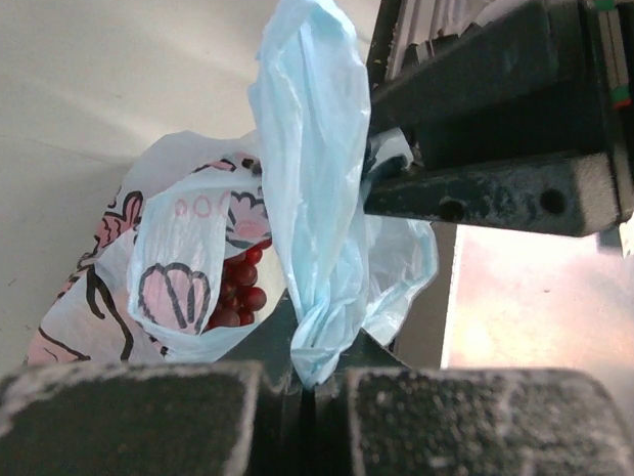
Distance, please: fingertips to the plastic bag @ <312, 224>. Approximately 5.8 cm.
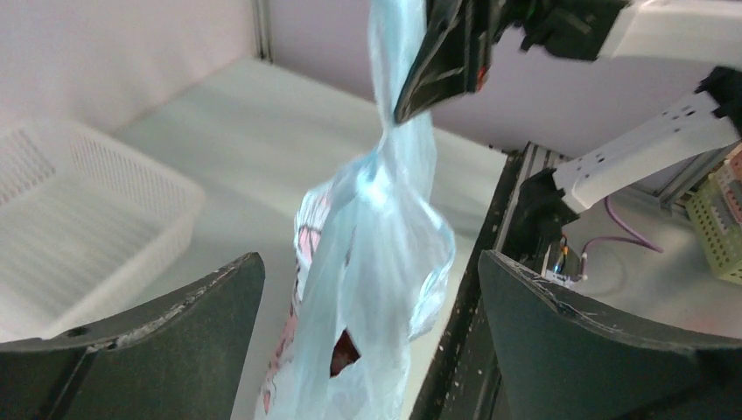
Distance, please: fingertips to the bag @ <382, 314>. Approximately 9.6 cm.
